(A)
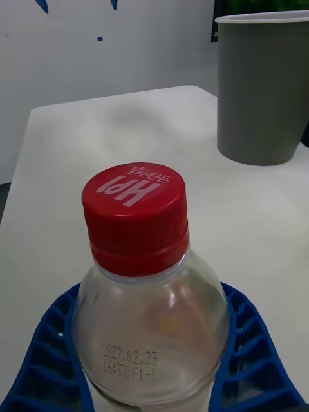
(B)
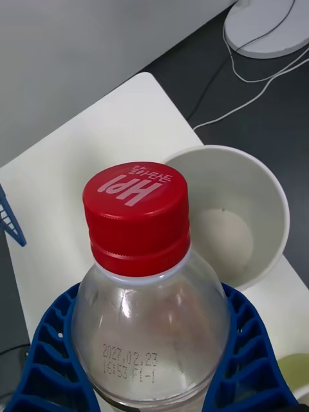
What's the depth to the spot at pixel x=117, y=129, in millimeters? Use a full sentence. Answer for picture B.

The distance from the camera to the spot at pixel x=117, y=129 is 732 mm.

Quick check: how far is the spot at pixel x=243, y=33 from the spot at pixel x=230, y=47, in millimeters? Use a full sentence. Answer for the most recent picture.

The spot at pixel x=243, y=33 and the spot at pixel x=230, y=47 sit about 106 mm from each other.

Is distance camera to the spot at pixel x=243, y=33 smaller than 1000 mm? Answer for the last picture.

Nope

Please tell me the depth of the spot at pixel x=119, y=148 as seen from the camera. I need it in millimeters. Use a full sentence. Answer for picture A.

The distance between the lens and the spot at pixel x=119, y=148 is 581 mm.

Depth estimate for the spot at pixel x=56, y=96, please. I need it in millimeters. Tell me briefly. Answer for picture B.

The depth of the spot at pixel x=56, y=96 is 1628 mm.

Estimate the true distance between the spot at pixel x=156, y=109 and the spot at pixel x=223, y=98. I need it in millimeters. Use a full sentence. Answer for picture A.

Between the spot at pixel x=156, y=109 and the spot at pixel x=223, y=98, the distance is 353 mm.

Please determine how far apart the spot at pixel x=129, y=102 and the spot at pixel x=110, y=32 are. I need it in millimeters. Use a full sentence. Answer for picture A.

The spot at pixel x=110, y=32 lies at a distance from the spot at pixel x=129, y=102 of about 986 mm.

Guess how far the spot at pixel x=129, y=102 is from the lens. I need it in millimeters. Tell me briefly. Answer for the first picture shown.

The depth of the spot at pixel x=129, y=102 is 849 mm.

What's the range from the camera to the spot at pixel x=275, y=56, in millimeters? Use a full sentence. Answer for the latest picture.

The camera sees the spot at pixel x=275, y=56 at a depth of 1507 mm.

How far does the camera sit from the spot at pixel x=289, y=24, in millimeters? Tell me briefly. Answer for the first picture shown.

The depth of the spot at pixel x=289, y=24 is 326 mm.

